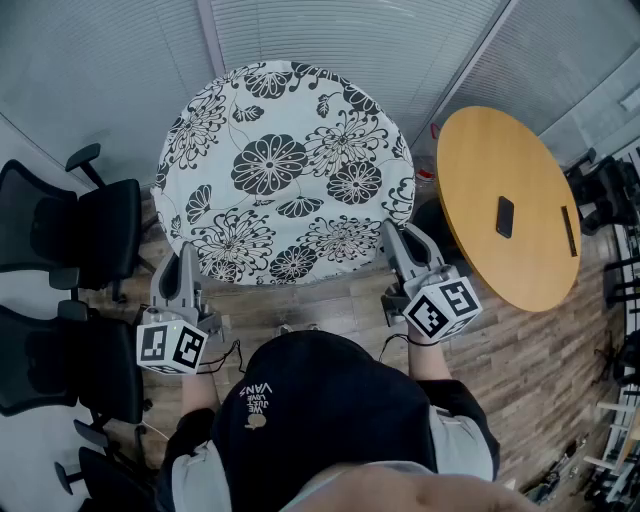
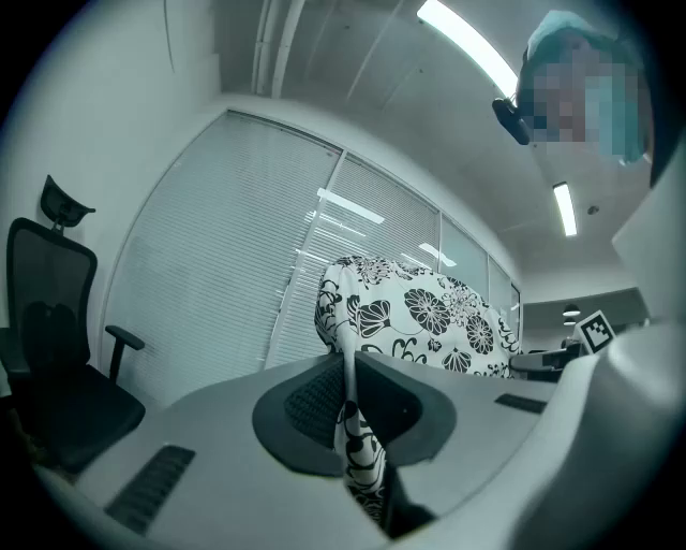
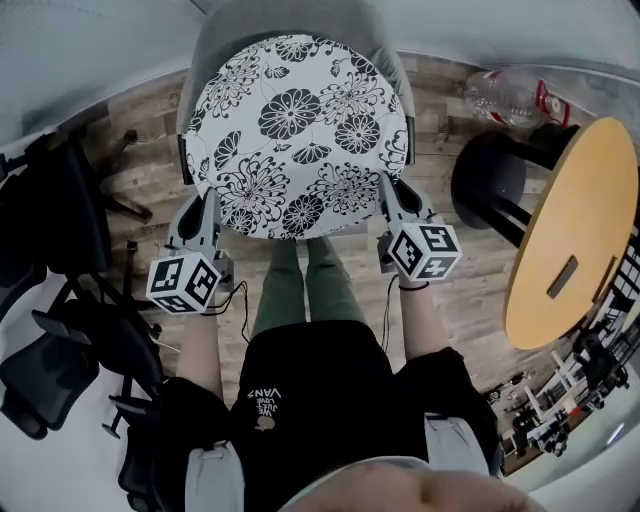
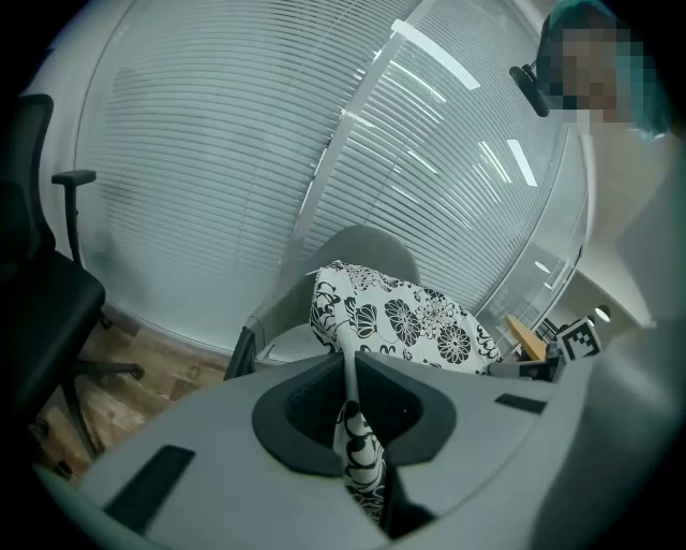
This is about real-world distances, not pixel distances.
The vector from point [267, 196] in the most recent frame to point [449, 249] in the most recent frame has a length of 69 centimetres.
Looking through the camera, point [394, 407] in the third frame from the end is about 6 centimetres away.
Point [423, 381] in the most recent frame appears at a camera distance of 6 centimetres.
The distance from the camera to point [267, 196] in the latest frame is 40 centimetres.
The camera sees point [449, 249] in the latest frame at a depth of 60 centimetres.
